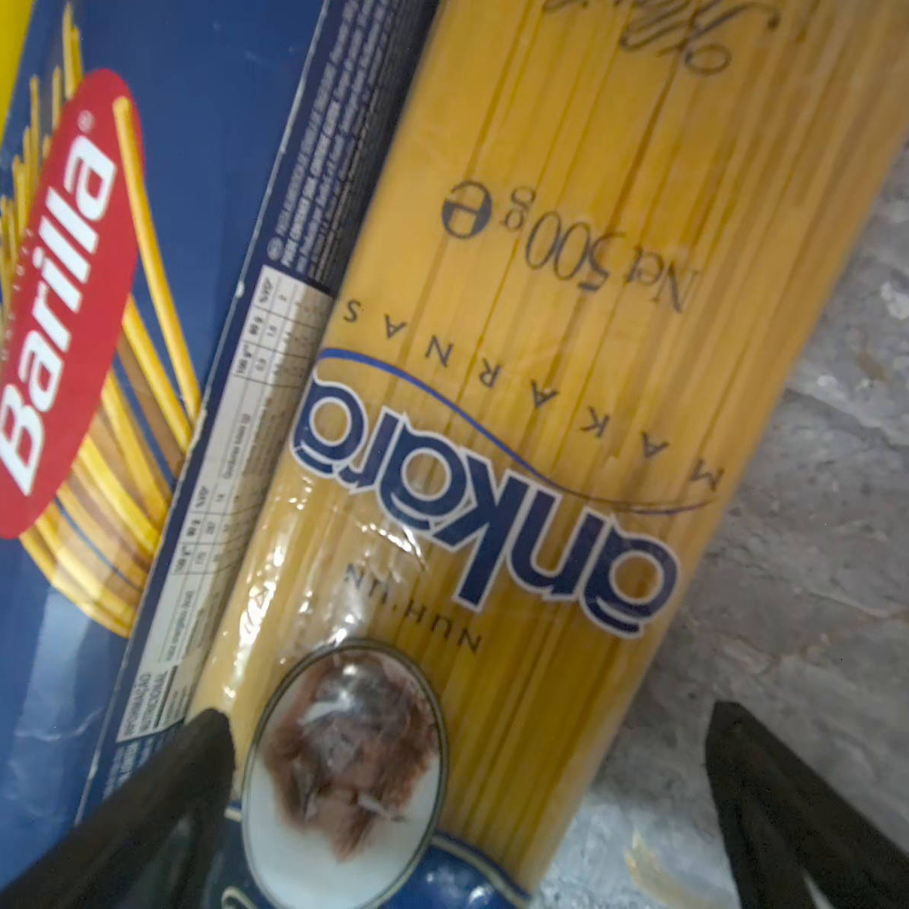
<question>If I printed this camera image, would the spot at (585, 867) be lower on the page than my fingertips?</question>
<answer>Yes</answer>
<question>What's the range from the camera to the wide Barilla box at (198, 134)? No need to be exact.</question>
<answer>About 9 cm</answer>
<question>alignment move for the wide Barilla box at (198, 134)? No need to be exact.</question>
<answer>Left by 4 cm, up by 9 cm</answer>
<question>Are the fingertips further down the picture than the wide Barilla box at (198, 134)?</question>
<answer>Yes</answer>
